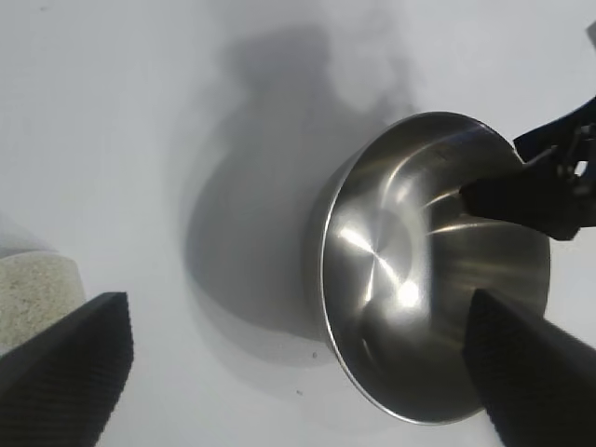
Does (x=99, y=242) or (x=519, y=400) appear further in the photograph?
(x=99, y=242)

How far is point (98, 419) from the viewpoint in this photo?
0.105m

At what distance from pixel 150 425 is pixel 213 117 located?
0.230m

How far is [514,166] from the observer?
32.9cm

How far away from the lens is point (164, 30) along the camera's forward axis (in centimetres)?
35.2

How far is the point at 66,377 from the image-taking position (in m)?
0.092

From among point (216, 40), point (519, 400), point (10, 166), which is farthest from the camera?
point (216, 40)

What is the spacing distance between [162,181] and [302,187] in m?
0.110

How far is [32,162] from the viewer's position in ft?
1.004

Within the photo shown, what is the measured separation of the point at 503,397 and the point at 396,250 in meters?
0.281

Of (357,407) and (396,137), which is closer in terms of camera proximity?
(396,137)

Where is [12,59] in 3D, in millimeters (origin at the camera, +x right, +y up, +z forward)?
(-183, 94, 303)

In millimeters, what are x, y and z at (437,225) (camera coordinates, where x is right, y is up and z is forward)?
(106, -14, 380)

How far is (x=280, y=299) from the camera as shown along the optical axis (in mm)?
384

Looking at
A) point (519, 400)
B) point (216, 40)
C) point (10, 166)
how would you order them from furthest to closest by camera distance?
1. point (216, 40)
2. point (10, 166)
3. point (519, 400)

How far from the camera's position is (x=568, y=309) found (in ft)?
1.675

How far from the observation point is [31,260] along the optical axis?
0.306 metres

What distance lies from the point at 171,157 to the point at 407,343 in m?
0.224

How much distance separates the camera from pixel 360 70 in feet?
1.353

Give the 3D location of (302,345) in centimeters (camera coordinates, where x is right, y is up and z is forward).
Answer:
(-0.2, -11.3, 39.4)

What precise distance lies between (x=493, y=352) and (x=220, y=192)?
28.0 cm

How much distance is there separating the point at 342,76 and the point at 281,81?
0.181 ft
